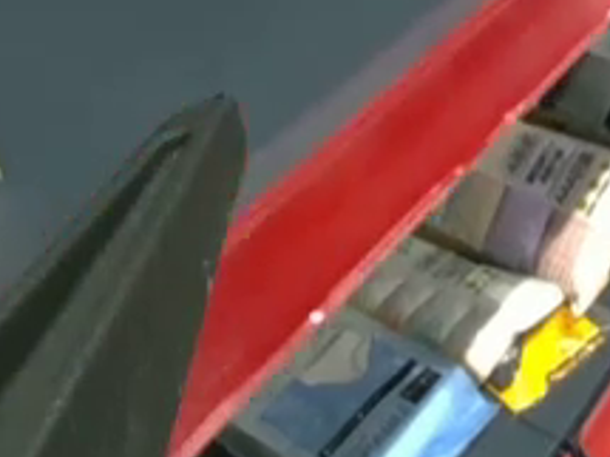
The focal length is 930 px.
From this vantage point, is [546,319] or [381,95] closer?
[381,95]

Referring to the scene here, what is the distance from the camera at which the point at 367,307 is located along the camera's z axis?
70.9 cm

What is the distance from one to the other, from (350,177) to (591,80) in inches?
21.58

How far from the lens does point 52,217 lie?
0.253 meters

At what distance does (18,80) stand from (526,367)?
1.533ft

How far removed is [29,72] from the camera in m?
0.301

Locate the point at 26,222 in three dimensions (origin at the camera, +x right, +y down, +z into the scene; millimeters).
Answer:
(-66, -2, 253)

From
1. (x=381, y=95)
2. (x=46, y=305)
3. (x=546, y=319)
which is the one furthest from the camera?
(x=546, y=319)

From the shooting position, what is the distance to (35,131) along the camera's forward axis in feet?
0.912

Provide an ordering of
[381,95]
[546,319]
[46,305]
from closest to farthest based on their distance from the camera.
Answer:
[46,305] < [381,95] < [546,319]

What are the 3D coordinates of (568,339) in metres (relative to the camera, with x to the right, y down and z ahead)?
(0.196, 0.084, 0.683)

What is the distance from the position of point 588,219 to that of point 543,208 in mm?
39

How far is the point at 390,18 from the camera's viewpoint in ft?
0.936

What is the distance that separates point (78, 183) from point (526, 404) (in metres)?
0.475

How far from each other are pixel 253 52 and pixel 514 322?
0.435 m

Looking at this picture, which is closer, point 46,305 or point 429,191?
point 46,305

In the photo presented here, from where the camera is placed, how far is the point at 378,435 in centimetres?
61.7

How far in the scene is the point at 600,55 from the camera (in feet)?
2.500

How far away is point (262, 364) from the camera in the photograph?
252 mm

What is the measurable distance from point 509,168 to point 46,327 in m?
0.669

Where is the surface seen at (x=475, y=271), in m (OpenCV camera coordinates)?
(0.128, 0.033, 0.702)

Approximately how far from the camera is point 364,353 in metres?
0.668
